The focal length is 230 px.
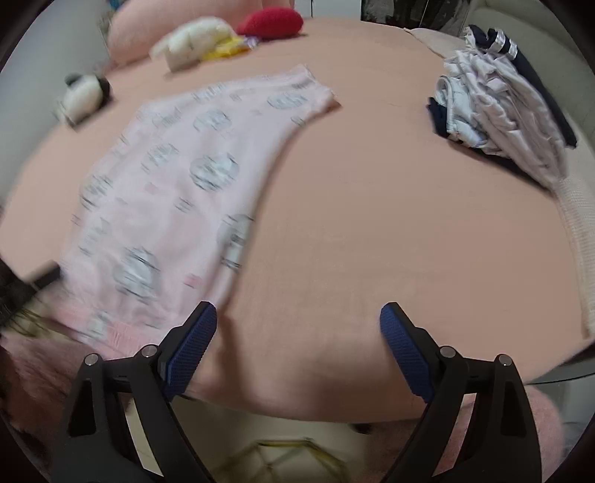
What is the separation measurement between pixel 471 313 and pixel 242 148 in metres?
0.215

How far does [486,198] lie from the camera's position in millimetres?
149

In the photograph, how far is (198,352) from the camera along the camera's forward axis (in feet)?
0.280

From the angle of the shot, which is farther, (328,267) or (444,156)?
(444,156)

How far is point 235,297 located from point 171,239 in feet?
0.205

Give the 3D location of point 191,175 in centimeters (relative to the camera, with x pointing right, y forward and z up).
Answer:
(-8.7, 17.3, 6.0)

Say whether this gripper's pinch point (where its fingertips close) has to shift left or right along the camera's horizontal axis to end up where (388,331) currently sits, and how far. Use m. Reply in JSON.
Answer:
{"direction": "right", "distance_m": 0.044}

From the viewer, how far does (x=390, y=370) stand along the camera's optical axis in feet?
0.341

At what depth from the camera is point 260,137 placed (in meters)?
0.191

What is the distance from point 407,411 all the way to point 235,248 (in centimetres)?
14.2

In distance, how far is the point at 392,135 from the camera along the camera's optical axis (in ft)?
0.619

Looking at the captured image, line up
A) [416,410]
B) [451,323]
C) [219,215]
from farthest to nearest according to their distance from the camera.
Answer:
[219,215], [451,323], [416,410]

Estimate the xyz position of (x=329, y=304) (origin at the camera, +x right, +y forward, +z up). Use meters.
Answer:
(0.019, 0.125, -0.032)

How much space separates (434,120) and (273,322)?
0.243 metres

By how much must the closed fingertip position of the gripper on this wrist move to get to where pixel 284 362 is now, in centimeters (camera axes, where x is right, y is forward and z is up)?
(-0.7, -1.7, -2.4)

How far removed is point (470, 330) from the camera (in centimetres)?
10.7

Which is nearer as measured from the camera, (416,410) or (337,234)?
(416,410)

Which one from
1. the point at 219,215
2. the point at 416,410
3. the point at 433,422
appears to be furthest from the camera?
the point at 219,215

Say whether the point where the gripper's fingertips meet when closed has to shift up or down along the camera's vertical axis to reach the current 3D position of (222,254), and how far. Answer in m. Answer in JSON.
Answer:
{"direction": "up", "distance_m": 0.032}

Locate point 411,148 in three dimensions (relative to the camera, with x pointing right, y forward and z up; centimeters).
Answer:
(10.7, 17.9, 9.1)

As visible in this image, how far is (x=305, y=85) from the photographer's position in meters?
0.241

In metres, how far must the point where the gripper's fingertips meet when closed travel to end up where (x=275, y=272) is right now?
0.026

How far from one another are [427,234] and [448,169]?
0.268 ft

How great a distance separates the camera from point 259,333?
0.120 m

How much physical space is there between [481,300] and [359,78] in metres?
0.309

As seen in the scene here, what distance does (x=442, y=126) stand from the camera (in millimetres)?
176

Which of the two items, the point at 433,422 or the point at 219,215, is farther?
the point at 219,215
